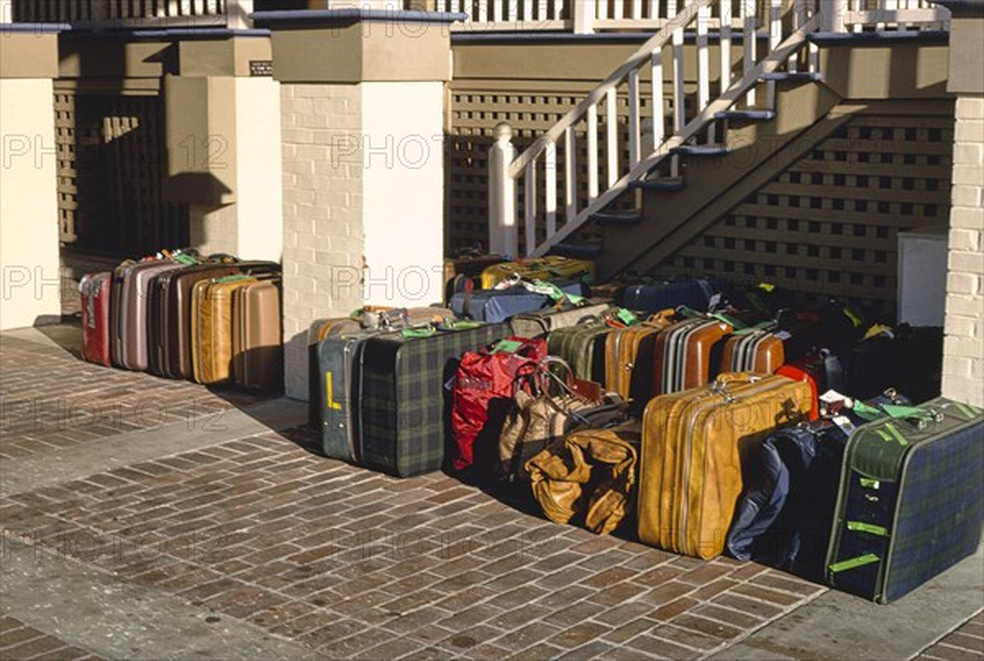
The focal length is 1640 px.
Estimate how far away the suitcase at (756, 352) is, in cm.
950.0
